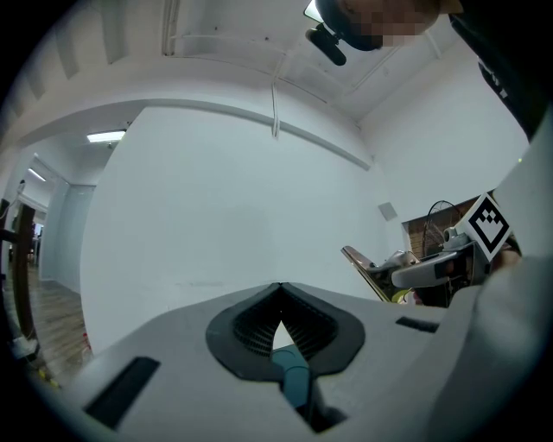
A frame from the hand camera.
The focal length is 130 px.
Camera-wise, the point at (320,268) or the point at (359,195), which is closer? The point at (320,268).
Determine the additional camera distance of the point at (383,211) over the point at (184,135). Roughly 63.0 cm.
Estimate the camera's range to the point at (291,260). Roughly 66.3 cm.
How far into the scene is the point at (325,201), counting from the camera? Roughly 88.2 cm.
